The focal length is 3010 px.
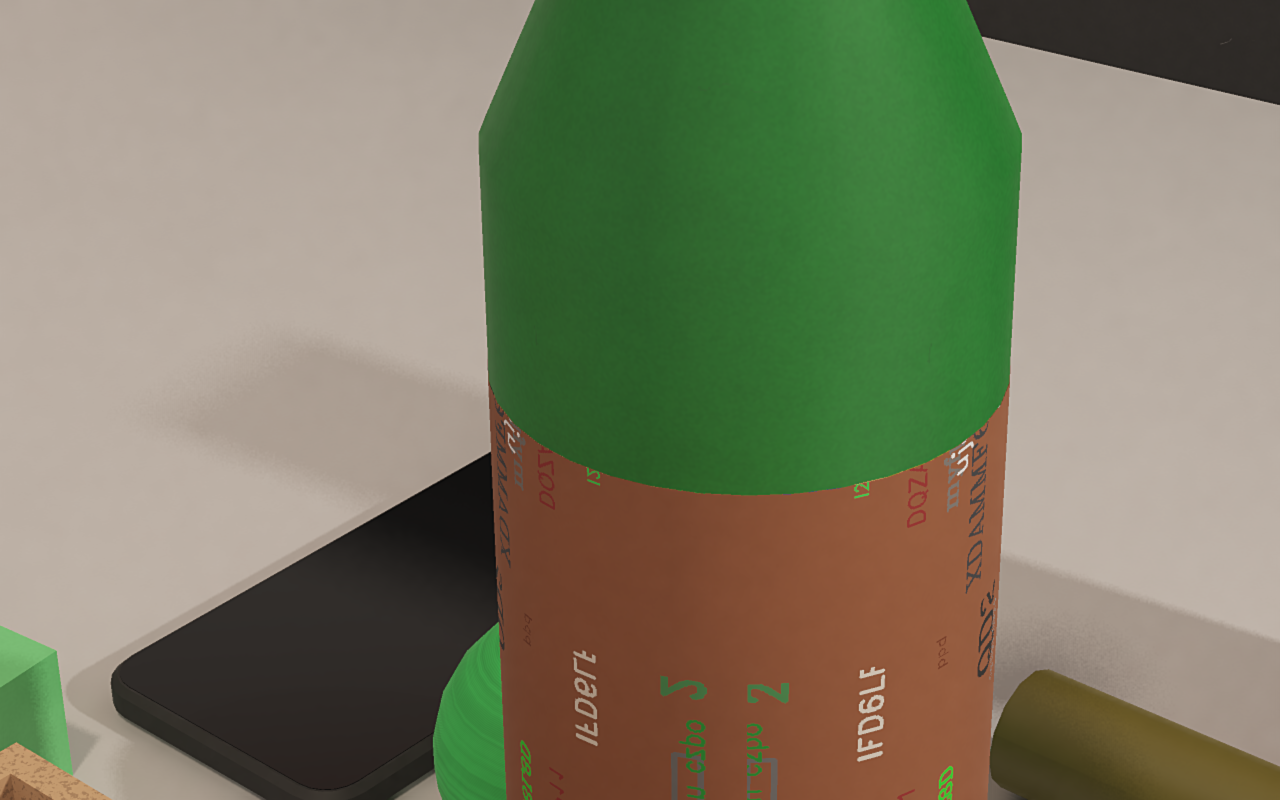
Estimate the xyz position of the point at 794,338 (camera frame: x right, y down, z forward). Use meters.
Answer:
(0.020, -0.008, 0.395)

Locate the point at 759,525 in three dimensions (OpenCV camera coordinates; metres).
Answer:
(0.016, 0.017, 0.408)

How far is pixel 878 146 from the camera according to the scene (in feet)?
1.280

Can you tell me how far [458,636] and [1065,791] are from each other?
0.134 meters

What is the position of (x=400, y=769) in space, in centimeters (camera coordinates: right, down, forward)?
(-4.7, 7.3, 59.3)

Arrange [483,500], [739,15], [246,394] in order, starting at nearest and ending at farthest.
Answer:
[739,15] → [483,500] → [246,394]

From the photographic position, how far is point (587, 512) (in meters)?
0.417

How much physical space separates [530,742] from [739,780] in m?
0.037

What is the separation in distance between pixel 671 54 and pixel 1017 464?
0.332m

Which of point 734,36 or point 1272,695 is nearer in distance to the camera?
point 734,36

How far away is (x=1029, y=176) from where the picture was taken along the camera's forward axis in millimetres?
838

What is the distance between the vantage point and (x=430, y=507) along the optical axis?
67.5 centimetres

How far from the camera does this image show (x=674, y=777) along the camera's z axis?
1.416ft

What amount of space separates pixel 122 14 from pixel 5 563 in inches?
12.61

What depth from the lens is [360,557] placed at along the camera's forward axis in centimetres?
65.7

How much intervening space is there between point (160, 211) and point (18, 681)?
26.7cm

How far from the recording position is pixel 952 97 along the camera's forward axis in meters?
0.398

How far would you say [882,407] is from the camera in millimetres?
404

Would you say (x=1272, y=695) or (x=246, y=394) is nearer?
(x=1272, y=695)

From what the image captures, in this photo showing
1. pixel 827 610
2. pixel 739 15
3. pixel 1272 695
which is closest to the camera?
pixel 739 15

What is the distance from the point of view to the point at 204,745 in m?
0.601

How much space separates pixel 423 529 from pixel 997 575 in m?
0.242

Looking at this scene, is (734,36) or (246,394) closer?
(734,36)
